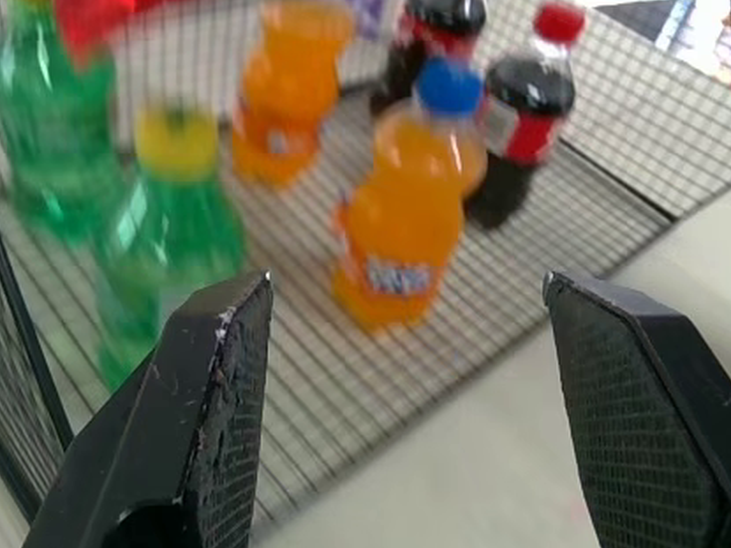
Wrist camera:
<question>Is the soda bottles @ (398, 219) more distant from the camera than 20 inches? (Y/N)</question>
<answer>N</answer>
